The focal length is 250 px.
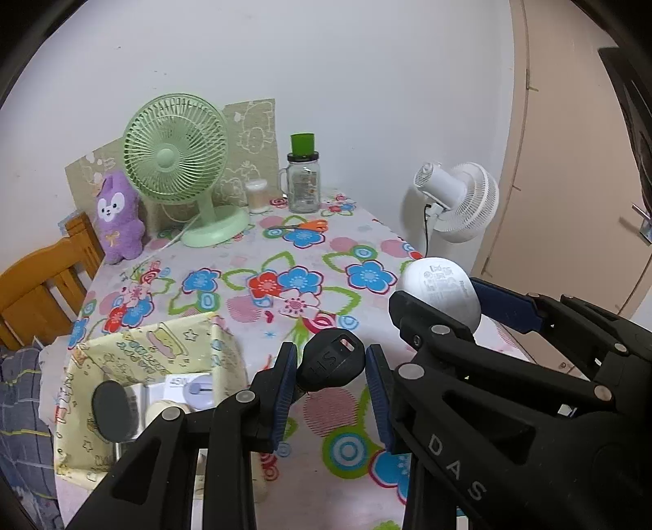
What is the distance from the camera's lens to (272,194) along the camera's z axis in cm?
65.1

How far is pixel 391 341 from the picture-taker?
11.99 inches

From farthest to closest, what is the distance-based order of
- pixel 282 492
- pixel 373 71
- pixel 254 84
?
pixel 373 71, pixel 254 84, pixel 282 492

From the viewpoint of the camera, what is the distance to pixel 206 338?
0.222m

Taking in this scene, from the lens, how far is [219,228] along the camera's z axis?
1.626 feet

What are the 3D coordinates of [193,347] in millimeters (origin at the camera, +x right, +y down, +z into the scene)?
(-136, 64, 222)

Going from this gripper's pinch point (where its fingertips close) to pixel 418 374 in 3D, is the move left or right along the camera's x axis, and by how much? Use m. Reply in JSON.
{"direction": "right", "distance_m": 0.024}

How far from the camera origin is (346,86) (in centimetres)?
52.7

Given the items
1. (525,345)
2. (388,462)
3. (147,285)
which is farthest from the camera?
(525,345)

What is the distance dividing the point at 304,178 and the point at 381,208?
1.317 feet

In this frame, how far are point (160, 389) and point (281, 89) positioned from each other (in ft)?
2.190

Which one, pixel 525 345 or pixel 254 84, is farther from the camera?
pixel 525 345

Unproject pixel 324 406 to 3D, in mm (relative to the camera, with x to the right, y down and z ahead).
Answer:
(-4, 128, 243)

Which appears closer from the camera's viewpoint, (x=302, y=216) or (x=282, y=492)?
(x=282, y=492)

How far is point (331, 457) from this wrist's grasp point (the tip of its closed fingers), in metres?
0.148

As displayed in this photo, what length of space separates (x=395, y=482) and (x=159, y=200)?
55.4 cm

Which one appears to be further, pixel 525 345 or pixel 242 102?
pixel 525 345

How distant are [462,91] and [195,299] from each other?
1.058 m

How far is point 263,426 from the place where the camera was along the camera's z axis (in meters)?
0.064

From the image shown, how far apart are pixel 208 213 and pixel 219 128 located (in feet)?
0.723

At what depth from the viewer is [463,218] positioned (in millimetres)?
663

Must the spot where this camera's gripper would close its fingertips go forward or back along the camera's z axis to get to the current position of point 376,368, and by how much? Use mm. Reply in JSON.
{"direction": "back", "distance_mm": 37}

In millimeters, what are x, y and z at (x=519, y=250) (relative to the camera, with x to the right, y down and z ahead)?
(931, -170, 955)

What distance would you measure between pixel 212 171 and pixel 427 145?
0.722 m

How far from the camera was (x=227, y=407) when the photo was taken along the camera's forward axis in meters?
0.066

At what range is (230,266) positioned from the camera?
42.8 centimetres

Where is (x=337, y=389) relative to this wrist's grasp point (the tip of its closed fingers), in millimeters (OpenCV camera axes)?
(10, 79, 127)
